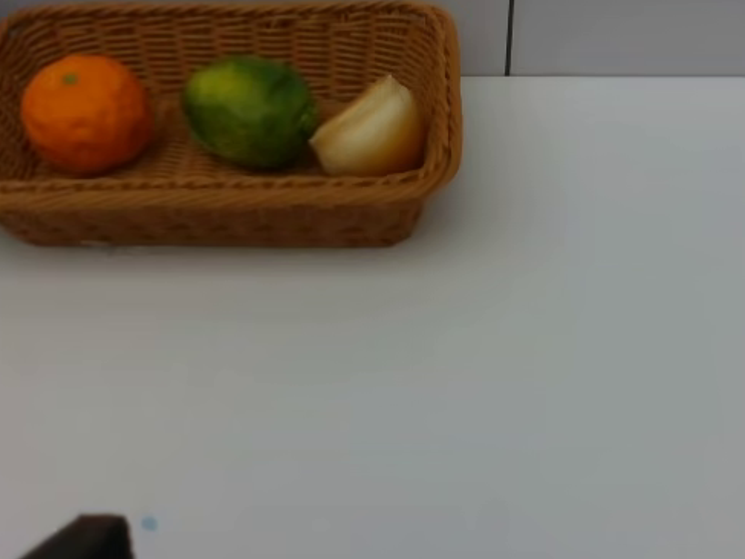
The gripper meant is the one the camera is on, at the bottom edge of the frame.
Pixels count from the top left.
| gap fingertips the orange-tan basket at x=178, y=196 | 0.402m |
